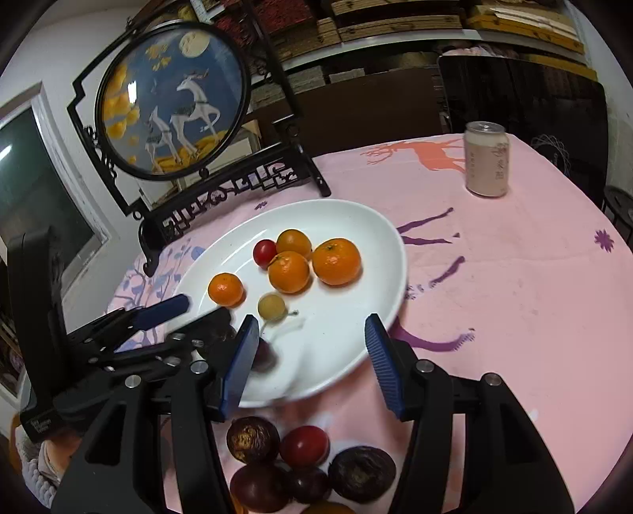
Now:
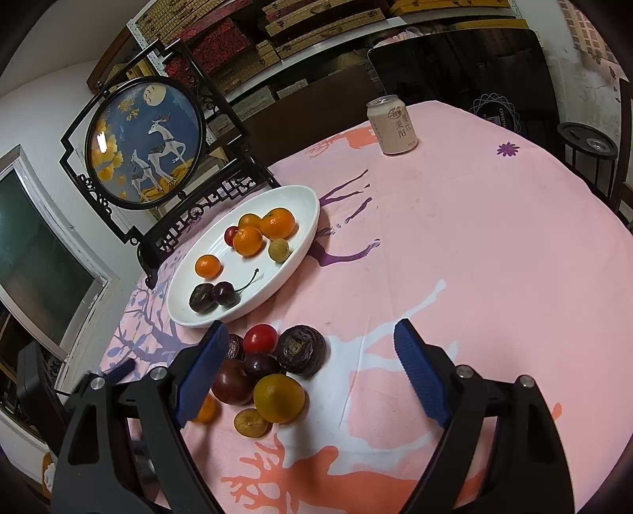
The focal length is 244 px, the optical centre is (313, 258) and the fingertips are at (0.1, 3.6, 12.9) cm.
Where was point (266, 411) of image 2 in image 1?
out of view
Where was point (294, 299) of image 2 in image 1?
[357, 388]
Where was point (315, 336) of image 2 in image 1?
[388, 466]
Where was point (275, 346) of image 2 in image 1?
[329, 463]
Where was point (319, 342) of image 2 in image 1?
[392, 473]
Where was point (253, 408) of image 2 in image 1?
out of view
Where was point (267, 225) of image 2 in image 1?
[324, 262]
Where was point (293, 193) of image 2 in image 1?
[361, 217]
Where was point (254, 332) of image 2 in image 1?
[300, 437]
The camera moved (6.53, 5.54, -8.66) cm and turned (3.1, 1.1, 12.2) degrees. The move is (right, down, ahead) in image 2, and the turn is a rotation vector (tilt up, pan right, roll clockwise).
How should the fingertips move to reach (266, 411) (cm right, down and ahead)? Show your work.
Match in image 1: out of view, so can't triangulate
Depth by eye: about 14.1 cm
Right of the camera: about -3.2 cm
Down from the camera: about 10.5 cm
Offset = (right, down, depth) - fingertips = (-3.2, 10.5, 14.1) - (0.1, 3.6, 12.9) = (-3.3, 6.9, 1.2) cm
Between the fingers? no
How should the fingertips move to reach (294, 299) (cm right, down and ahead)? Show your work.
Match in image 1: (357, 388)
Lens distortion: too large to triangulate
Depth by eye: about 24.1 cm
Right of the camera = (x - centre x) * depth / focal length = (294 - 313) * 24.1 / 244 = -1.9 cm
Down from the camera = (y - centre y) * depth / focal length = (299 - 258) * 24.1 / 244 = 4.0 cm
Offset = (right, down, depth) - fingertips = (-1.9, 4.0, 24.1) - (0.1, 3.6, 12.9) = (-2.0, 0.4, 11.2) cm
Between the fingers? no
